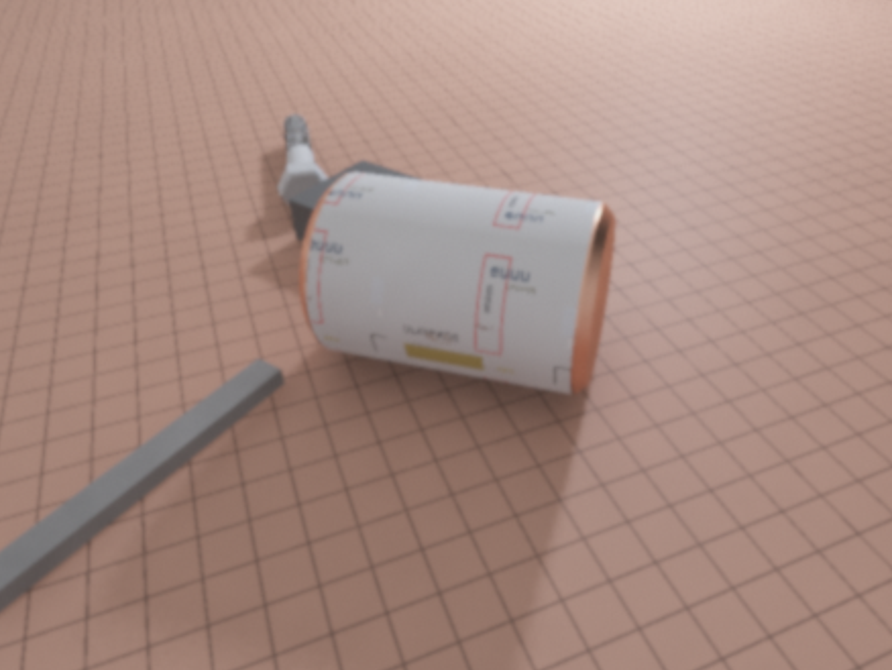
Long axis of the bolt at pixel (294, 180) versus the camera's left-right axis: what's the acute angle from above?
77 deg
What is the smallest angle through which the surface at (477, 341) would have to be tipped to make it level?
89 deg
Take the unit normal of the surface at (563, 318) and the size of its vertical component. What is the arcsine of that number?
24 deg
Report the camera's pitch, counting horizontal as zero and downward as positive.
39 deg
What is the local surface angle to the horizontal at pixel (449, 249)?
38 deg
